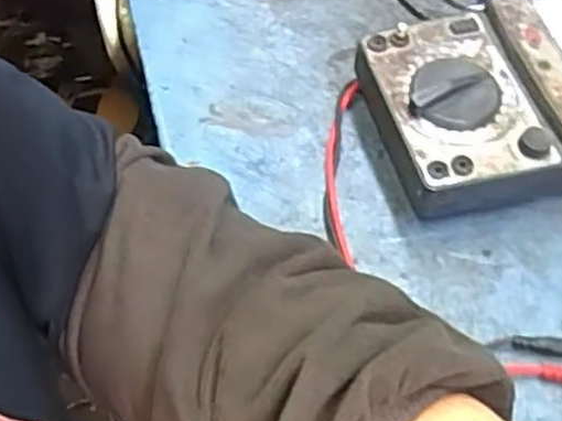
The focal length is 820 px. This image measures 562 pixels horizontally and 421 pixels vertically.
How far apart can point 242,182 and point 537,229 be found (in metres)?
0.158

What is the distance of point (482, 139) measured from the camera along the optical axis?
42.3cm

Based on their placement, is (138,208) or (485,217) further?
(485,217)

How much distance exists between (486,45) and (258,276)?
0.223 m

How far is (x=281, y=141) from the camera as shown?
46.9cm

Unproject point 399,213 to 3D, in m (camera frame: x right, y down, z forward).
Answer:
(0.063, 0.001, 0.445)

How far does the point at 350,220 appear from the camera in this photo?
1.451 feet

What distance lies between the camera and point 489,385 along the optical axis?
0.294 m

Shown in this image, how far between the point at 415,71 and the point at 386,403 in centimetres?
22.9

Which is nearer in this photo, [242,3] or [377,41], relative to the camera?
[377,41]

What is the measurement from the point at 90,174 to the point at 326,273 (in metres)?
0.108

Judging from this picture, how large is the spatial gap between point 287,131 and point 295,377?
224mm

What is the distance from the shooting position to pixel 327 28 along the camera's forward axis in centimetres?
52.1

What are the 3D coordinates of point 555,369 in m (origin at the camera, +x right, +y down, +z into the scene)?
(0.126, 0.073, 0.389)

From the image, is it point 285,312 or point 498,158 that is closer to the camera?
point 285,312

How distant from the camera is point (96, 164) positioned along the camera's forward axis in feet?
1.142

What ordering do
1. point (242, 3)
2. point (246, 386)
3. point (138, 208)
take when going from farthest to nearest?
1. point (242, 3)
2. point (138, 208)
3. point (246, 386)

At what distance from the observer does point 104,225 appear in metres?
0.345

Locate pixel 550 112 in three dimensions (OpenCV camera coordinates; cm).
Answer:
(13.8, -5.1, 42.8)

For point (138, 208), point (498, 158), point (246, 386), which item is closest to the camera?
point (246, 386)

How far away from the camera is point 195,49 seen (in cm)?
50.8

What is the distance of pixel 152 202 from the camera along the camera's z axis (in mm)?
348

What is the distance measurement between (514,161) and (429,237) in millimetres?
59
